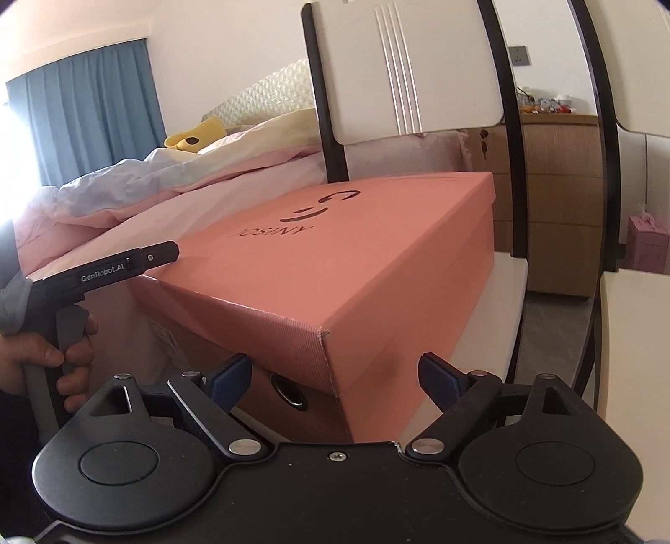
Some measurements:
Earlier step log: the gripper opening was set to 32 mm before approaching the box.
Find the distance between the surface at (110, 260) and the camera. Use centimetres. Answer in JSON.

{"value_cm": 18.3}

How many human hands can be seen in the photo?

One hand

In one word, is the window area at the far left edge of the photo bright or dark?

Bright

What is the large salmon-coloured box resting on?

The box is resting on the seat of a chair.

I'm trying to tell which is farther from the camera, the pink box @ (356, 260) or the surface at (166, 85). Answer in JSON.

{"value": "surface at (166, 85)"}

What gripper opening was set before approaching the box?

32 mm

